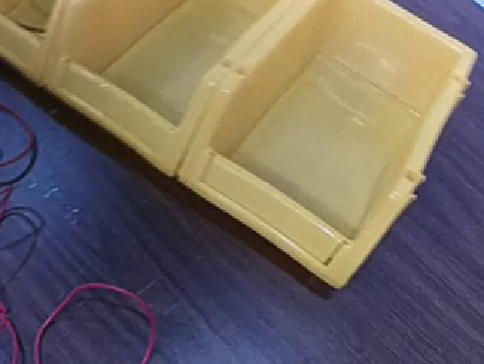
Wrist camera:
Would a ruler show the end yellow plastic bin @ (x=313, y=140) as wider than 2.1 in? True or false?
True
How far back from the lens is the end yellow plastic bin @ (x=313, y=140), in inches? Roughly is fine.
That's 14 in.
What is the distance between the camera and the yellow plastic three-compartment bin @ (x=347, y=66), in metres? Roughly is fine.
Maybe 0.38 m.
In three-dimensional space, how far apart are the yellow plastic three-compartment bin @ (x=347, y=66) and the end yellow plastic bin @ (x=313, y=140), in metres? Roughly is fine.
0.07 m
